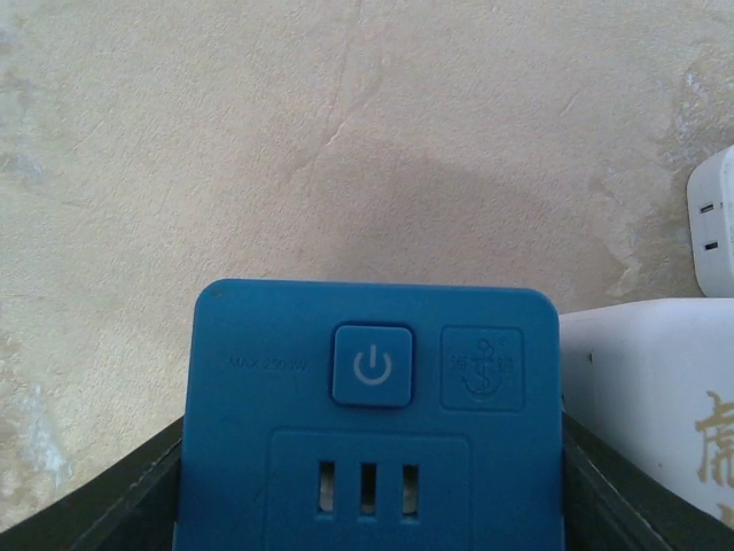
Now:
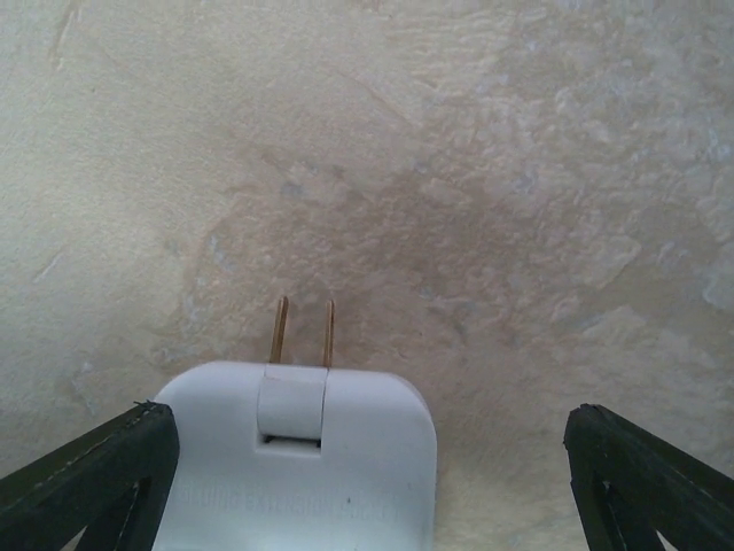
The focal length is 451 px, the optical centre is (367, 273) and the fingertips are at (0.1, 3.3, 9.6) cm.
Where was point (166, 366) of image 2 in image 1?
[670, 165]
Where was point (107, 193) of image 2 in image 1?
[604, 52]
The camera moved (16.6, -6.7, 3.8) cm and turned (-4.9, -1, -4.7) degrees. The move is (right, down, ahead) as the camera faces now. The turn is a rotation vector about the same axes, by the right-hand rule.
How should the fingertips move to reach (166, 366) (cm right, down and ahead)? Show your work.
In image 1: (670, 165)
Lens distortion: small
With the camera's turn undone = (670, 165) rotated by (4.9, 1, 4.7) degrees = (698, 148)
Disparity in x = 698 − 166 = 532 px
Pixels from centre = 698 − 367 = 331 px
Depth = (focal length × move right − pixels from centre × move ahead) ÷ disparity = (451 × 16.6 − 331 × 3.8) ÷ 532 = (7486.6 − 1257.8) ÷ 532 = 6228.8 ÷ 532 = 11.7 cm
Right of the camera = (x − centre x) × depth ÷ focal length = (166 − 367) × 11.7 ÷ 451 = -5.2 cm
Down from the camera = (y − centre y) × depth ÷ focal length = (366 − 273) × 11.7 ÷ 451 = 2.4 cm
From the fingertips = (right, down, depth) − fingertips = (-5.2, 2.4, 11.7) − (0.1, 3.3, 9.6) = (-5.3, -0.9, 2.1) cm
Between the fingers? no
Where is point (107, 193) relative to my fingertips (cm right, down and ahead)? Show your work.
In image 1: (604, 52)
Lens distortion: small
With the camera's turn undone = (604, 52) rotated by (4.9, 1, 4.7) degrees = (645, 22)
Disparity in x = 645 − 107 = 538 px
Pixels from centre = 645 − 367 = 278 px
Depth = (focal length × move right − pixels from centre × move ahead) ÷ disparity = (451 × 16.6 − 278 × 3.8) ÷ 538 = (7486.6 − 1056.4) ÷ 538 = 6430.2 ÷ 538 = 12.0 cm
Right of the camera = (x − centre x) × depth ÷ focal length = (107 − 367) × 12.0 ÷ 451 = -6.9 cm
Down from the camera = (y − centre y) × depth ÷ focal length = (193 − 273) × 12.0 ÷ 451 = -2.1 cm
From the fingertips = (right, down, depth) − fingertips = (-6.9, -2.1, 12.0) − (0.1, 3.3, 9.6) = (-7.0, -5.4, 2.4) cm
Between the fingers? no
